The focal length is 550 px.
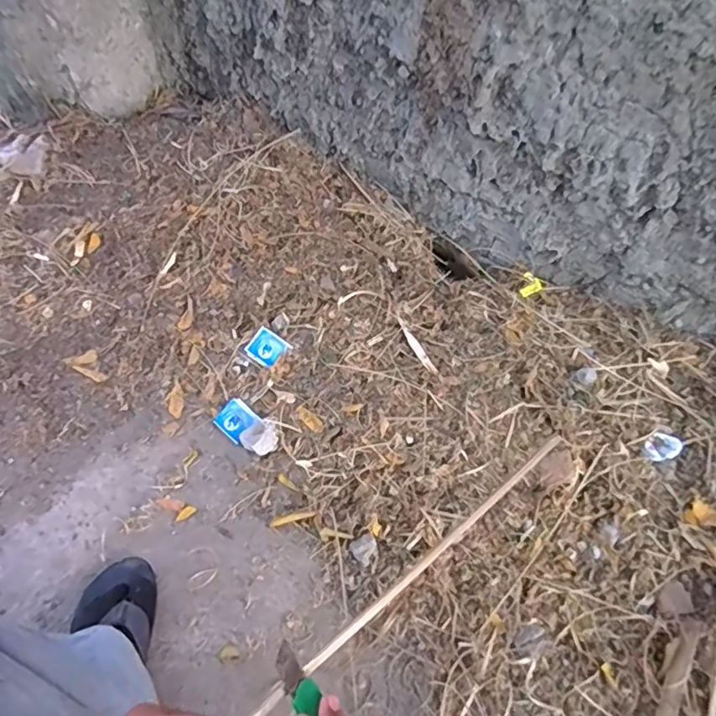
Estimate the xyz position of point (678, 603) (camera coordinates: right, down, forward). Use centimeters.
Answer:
(44.8, 34.2, 76.4)

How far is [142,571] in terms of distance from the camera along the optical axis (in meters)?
0.765

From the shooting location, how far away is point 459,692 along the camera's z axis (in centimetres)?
70.6

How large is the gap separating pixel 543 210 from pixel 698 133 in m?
0.255

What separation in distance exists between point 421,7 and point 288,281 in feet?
1.610

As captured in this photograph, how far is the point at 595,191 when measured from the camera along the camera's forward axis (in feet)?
2.828

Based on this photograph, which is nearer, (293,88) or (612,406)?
(612,406)

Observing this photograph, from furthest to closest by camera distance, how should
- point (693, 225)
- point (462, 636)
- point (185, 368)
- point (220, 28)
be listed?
point (220, 28), point (185, 368), point (693, 225), point (462, 636)

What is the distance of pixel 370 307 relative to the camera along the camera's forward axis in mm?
997

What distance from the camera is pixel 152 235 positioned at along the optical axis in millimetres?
1063

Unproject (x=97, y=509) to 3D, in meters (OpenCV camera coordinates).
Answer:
(-0.398, 0.231, 0.837)

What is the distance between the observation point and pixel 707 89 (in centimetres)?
70.4

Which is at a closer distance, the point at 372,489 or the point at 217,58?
the point at 372,489

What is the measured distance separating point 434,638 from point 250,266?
700mm

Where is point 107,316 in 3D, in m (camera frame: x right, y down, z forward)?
(-0.457, -0.076, 1.000)

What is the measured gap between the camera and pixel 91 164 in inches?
44.06

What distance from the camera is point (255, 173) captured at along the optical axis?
43.42 inches

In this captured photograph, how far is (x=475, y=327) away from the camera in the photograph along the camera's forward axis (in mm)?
1003

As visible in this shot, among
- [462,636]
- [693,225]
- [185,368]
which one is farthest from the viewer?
[185,368]

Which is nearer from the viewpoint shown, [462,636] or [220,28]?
[462,636]

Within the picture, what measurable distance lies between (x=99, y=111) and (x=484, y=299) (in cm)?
87.5

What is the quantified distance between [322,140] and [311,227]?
18.9 cm

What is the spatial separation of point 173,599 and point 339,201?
76.9 centimetres
